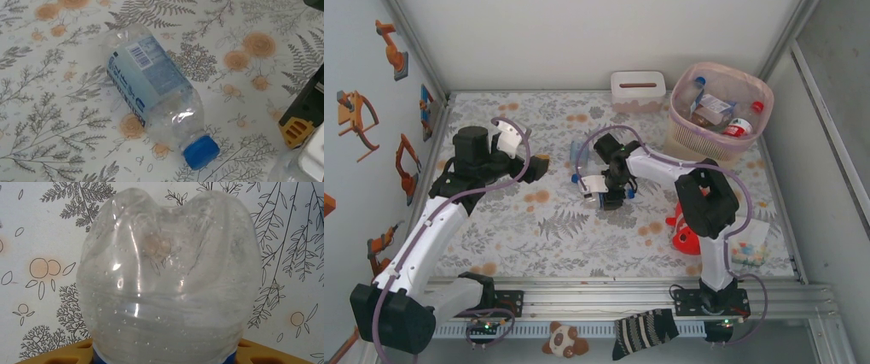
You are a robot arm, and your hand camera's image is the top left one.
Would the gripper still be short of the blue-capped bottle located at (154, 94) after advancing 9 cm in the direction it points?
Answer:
Yes
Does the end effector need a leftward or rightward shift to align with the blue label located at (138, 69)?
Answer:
Left
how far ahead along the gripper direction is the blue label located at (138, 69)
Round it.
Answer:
About 24 cm
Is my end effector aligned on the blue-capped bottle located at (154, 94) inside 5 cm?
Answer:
No
